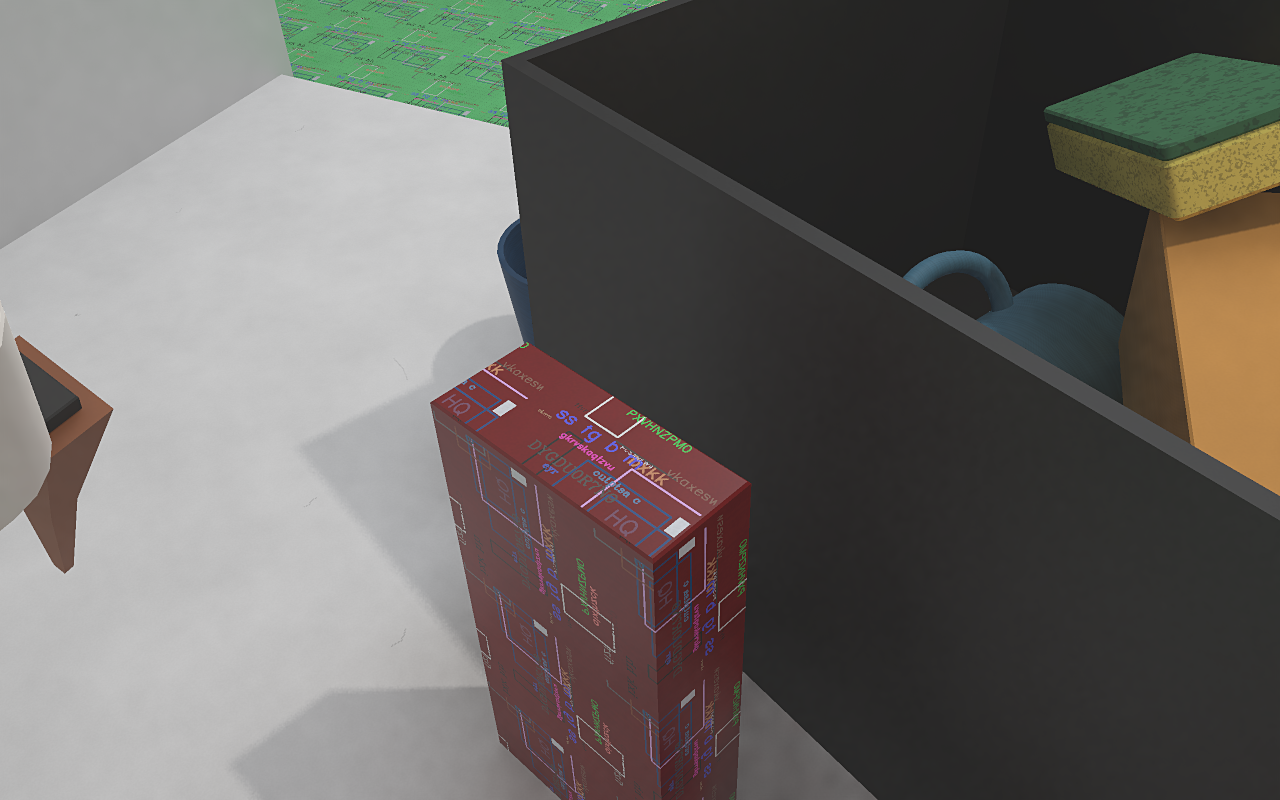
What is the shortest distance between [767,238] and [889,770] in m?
0.20

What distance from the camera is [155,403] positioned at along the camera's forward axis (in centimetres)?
61.0

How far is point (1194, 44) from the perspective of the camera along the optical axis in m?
0.51

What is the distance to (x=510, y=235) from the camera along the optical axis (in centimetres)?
56.2

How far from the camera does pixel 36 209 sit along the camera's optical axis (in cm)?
74.1

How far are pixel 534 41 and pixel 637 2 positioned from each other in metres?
0.29

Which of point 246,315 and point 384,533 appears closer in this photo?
point 384,533

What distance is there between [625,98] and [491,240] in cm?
28.6

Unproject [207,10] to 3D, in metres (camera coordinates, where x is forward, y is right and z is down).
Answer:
(0.819, -0.310, -0.279)

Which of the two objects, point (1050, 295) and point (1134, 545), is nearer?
point (1134, 545)

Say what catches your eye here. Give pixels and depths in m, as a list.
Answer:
- box (599, 583): 0.310 m

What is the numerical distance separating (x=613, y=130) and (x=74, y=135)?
0.53 metres

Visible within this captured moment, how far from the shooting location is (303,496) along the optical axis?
0.55 m

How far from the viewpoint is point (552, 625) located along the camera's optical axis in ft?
1.15

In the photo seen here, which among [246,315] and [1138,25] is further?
[246,315]

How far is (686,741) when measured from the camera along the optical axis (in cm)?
35.1

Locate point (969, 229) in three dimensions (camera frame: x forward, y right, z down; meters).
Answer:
(0.663, 0.191, -0.099)

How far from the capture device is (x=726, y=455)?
1.323 ft
